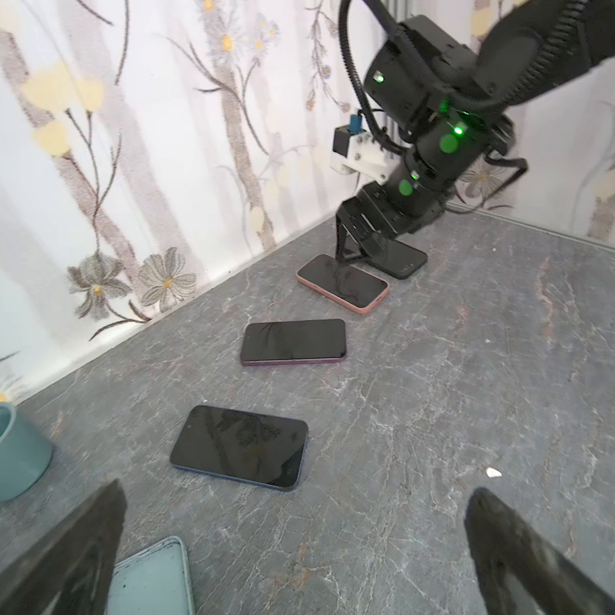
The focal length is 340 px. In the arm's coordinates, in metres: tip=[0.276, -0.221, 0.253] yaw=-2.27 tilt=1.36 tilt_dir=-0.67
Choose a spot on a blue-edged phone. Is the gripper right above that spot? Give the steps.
Blue-edged phone: pixel (240, 446)
Where the gripper would land: below the image
Error right in the image ~ -0.092 m
Error up in the image ~ 0.159 m
Image right, in the arm's axes = (cos(yaw), sin(yaw)) = (cos(-2.27), sin(-2.27)) = (-0.644, -0.765)
Image up, in the arm's axes = (-sin(yaw), cos(yaw)) = (0.765, -0.644)
Move = error right * image right + error up * image up = -0.092 * (-0.644, -0.765) + 0.159 * (0.765, -0.644) = (0.181, -0.032) m
Goal = tip + move = (0.276, -0.221) + (0.181, -0.032) = (0.457, -0.253) m
Length of the move = sqrt(0.181**2 + (-0.032)**2) = 0.184 m
Lined up (within 0.02 m)? 0.184 >= 0.02, so no
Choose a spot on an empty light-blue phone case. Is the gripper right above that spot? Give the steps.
Empty light-blue phone case: pixel (152, 580)
Where the gripper would land: below the image
Error right in the image ~ -0.162 m
Error up in the image ~ 0.052 m
Image right, in the arm's axes = (cos(yaw), sin(yaw)) = (cos(-2.27), sin(-2.27)) = (-0.644, -0.765)
Image up, in the arm's axes = (-sin(yaw), cos(yaw)) = (0.765, -0.644)
Move = error right * image right + error up * image up = -0.162 * (-0.644, -0.765) + 0.052 * (0.765, -0.644) = (0.144, 0.090) m
Goal = tip + move = (0.276, -0.221) + (0.144, 0.090) = (0.420, -0.131) m
Length of the move = sqrt(0.144**2 + 0.090**2) = 0.170 m
Lined up (within 0.02 m)? 0.170 >= 0.02, so no
